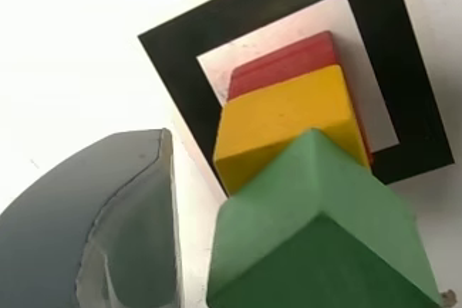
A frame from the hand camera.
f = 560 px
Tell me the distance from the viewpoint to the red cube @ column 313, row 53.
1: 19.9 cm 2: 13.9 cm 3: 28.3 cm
1
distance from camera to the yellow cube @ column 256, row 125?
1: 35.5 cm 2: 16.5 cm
2
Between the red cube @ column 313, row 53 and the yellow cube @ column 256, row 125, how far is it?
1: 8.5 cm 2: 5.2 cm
2
